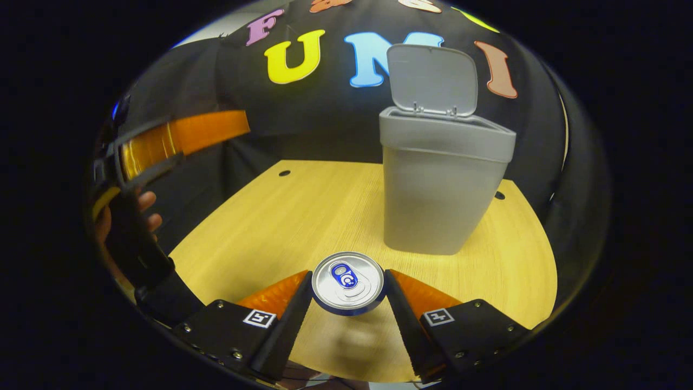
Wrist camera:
- point-to-point distance the pale wooden tabletop at (281, 227)–the silver pop can at (348, 283): 34.8 centimeters
- point-to-point distance the grey plastic desktop garbage bin at (438, 200)–the spot at (279, 221): 39.1 centimeters
- point-to-point distance the spot at (294, 236)–the spot at (398, 127): 34.4 centimeters
- point-to-point distance the spot at (251, 162)–the spot at (416, 270): 91.9 centimeters
